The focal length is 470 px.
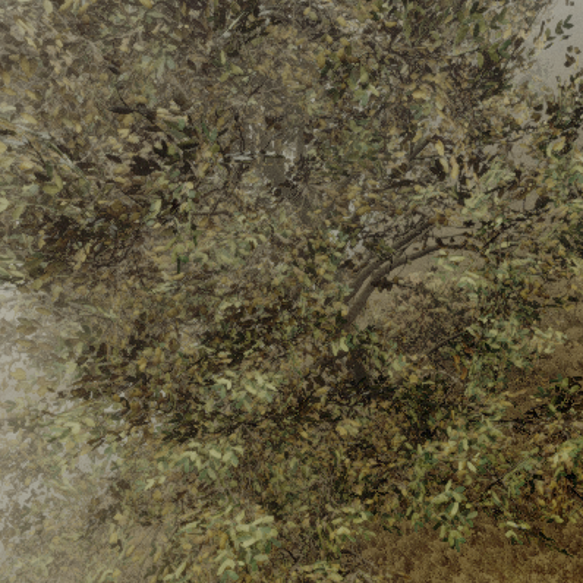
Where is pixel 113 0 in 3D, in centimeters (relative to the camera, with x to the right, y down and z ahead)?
(-180, -297, 455)

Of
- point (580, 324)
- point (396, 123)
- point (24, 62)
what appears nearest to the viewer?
point (24, 62)

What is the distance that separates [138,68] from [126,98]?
355mm

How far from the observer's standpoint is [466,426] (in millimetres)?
8518

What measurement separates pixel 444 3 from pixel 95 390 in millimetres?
5908

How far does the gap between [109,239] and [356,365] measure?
23.5ft

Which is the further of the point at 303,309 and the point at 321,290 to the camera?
the point at 321,290

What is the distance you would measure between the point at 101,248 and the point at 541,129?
657 centimetres

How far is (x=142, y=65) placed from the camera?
16.9 feet

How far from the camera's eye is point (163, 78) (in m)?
5.42

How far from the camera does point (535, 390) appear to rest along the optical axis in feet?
41.5

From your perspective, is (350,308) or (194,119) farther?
(350,308)

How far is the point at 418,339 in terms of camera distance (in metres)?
13.4

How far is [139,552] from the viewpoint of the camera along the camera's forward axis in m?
7.31

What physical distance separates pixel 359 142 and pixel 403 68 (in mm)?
1918

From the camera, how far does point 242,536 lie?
551 cm

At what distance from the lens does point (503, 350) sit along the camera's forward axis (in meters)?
8.59

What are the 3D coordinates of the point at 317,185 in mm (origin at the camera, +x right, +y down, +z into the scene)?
(412, -1677, 7118)

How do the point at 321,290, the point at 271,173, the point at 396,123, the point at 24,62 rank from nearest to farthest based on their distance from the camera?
the point at 24,62 < the point at 396,123 < the point at 271,173 < the point at 321,290

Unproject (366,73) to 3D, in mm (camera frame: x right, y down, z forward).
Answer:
(835, -2403, 4869)

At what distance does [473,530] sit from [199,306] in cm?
842

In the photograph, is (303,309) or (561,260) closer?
(303,309)

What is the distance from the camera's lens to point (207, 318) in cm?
732
